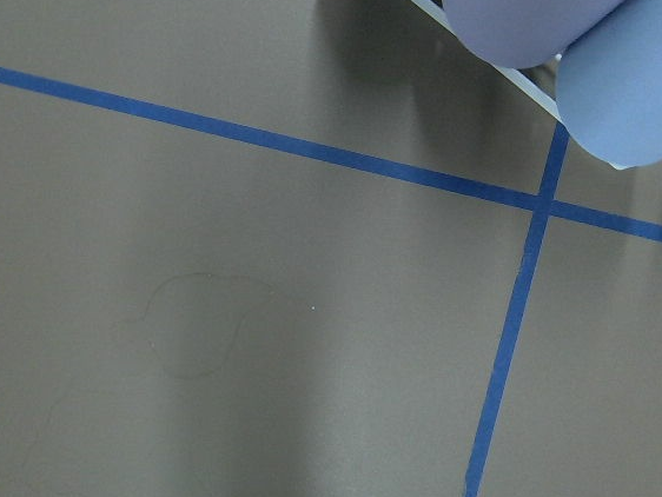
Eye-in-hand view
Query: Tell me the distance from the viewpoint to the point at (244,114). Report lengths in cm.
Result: 34.5 centimeters
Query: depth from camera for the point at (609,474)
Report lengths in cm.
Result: 34.3 centimeters
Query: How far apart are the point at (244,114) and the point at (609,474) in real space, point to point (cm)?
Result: 32.4 centimeters
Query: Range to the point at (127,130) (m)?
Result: 0.347 meters
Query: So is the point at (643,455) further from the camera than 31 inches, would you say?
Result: No
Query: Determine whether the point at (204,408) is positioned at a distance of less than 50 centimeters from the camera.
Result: Yes
